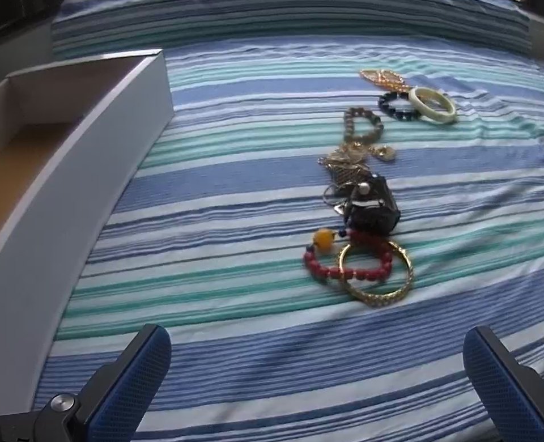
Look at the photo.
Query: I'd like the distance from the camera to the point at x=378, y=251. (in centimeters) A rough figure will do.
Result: 30
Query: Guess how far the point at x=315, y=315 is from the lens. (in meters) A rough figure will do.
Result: 0.26
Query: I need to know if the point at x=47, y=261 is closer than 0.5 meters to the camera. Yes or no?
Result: Yes
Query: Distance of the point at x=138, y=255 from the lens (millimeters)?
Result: 307
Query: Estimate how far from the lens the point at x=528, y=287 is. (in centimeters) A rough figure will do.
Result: 26
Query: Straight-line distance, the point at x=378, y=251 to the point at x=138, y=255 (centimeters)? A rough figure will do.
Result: 22
